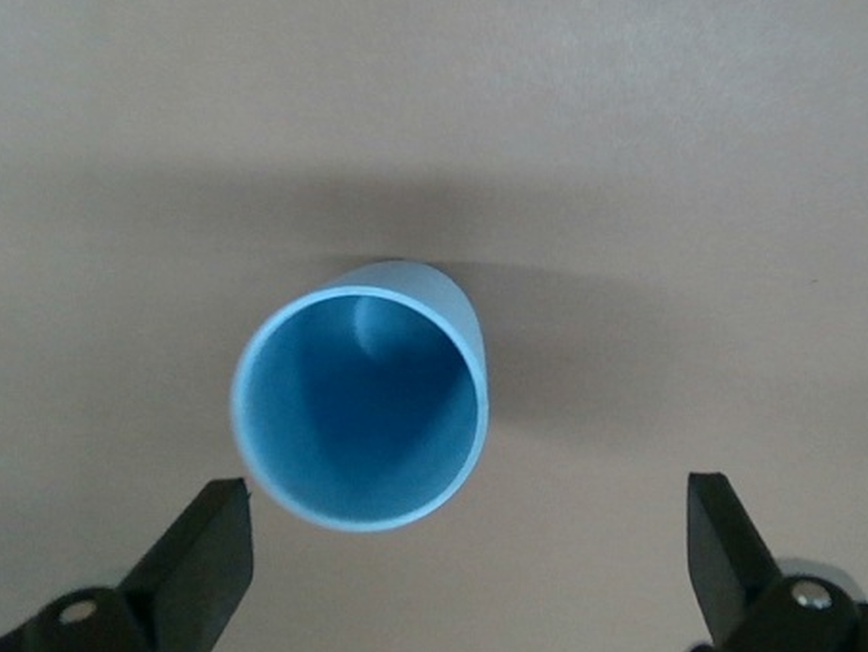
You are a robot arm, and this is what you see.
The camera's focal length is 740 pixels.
How far must the end effector move forward until its tips are level with the light-blue cup?
(A) 0.032 m
(B) 0.153 m
(C) 0.070 m
(D) 0.334 m
B
To grab the light-blue cup, do I steer left or right?
(A) right
(B) left
B
